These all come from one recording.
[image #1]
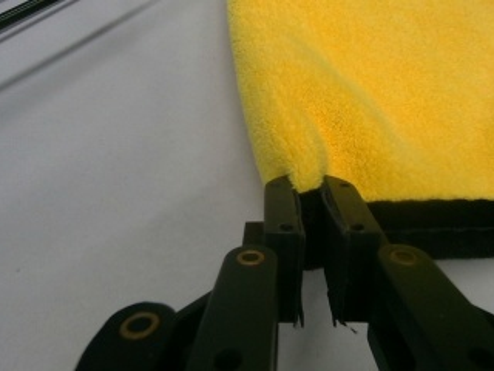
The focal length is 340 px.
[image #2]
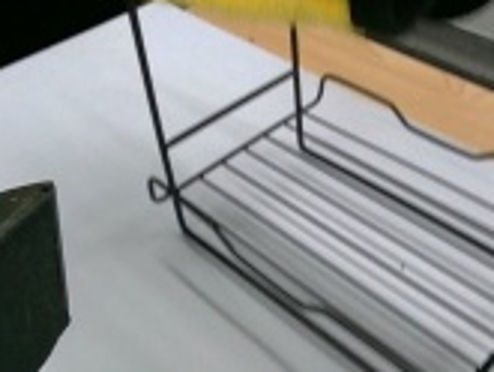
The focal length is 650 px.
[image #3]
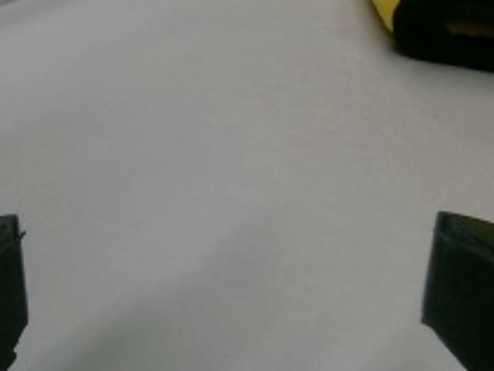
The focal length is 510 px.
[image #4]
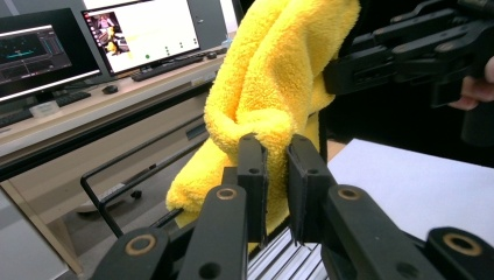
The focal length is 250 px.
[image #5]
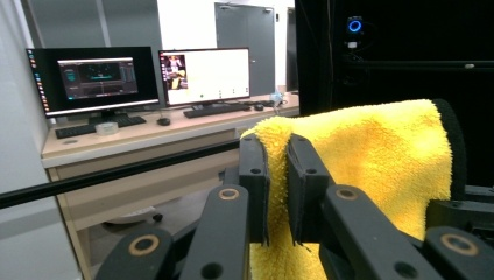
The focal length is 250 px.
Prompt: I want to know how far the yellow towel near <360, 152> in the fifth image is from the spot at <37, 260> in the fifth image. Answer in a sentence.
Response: Going straight from the yellow towel near <360, 152> in the fifth image to the spot at <37, 260> in the fifth image covers 153.2 centimetres.

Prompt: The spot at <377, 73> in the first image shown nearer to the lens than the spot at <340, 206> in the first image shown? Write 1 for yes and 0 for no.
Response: 0

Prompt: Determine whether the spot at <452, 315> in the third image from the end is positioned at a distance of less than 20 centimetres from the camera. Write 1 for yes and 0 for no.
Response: 1

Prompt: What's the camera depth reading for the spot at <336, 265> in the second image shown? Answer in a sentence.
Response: In camera coordinates, the spot at <336, 265> in the second image shown has a depth of 36.9 centimetres.

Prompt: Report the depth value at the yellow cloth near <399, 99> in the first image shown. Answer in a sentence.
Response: The depth of the yellow cloth near <399, 99> in the first image shown is 11.3 centimetres.

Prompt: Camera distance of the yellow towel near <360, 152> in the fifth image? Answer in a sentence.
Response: From the look of it, the yellow towel near <360, 152> in the fifth image is 14.6 centimetres from the camera.

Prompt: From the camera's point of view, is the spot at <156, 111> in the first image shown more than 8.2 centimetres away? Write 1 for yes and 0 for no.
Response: 1

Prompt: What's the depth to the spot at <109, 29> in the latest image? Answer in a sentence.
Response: The spot at <109, 29> in the latest image is at a depth of 159.6 centimetres.

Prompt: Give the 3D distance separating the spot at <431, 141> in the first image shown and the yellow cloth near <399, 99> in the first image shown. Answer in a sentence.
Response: The distance separating the spot at <431, 141> in the first image shown and the yellow cloth near <399, 99> in the first image shown is roughly 1.9 centimetres.

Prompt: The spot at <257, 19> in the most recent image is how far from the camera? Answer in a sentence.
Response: The spot at <257, 19> in the most recent image appears at a camera distance of 466.8 centimetres.

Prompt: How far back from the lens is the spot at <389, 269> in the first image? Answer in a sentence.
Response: Relative to the camera, the spot at <389, 269> in the first image sits at a depth of 6.3 centimetres.

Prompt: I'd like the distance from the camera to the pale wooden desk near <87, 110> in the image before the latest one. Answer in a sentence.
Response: The photo places the pale wooden desk near <87, 110> in the image before the latest one at a depth of 112.7 centimetres.

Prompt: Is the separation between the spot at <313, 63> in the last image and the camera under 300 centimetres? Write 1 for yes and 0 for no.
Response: 1

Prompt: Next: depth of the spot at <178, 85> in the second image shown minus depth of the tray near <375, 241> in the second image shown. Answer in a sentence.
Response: The depth of the spot at <178, 85> in the second image shown exceeds that of the tray near <375, 241> in the second image shown by 14.8 centimetres.

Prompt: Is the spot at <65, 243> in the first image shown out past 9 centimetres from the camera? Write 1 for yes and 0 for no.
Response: 1

